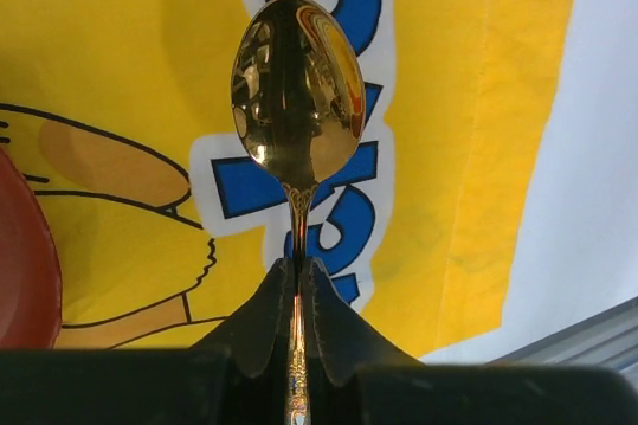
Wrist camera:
Operator: does the gold spoon at pixel (298, 89) fall within 2.6 centimeters of gripper tips
Answer in JSON.
Robot: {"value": false}
